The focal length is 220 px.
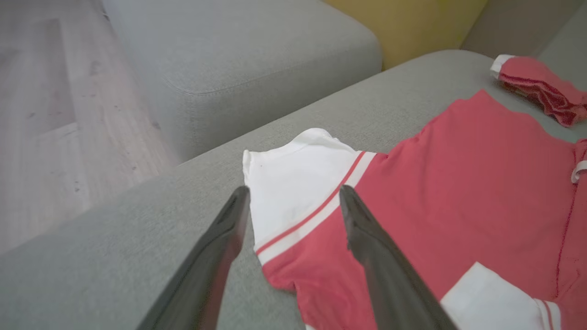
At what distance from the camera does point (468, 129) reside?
0.286 metres

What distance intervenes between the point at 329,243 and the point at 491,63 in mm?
558

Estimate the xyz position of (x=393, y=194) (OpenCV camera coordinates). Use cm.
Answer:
(9.7, 1.9, 21.4)

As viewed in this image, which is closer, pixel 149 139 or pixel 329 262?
pixel 329 262

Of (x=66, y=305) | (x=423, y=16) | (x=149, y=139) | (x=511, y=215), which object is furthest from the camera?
(x=149, y=139)

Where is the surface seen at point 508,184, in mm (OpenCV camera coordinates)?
(236, 11, 236)

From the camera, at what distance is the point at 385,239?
0.239ft

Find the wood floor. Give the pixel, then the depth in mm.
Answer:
(46, 114), 791 mm

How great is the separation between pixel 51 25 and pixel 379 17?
1.874 metres

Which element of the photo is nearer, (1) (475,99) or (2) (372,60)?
(1) (475,99)

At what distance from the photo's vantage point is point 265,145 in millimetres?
273

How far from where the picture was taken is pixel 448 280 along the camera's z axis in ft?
0.567

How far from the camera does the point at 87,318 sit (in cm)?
15.2

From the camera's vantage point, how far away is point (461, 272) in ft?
0.579

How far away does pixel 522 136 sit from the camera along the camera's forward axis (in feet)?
0.927

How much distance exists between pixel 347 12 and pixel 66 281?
2.748ft

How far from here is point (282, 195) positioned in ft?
0.701

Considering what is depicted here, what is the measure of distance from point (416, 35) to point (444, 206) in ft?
1.816
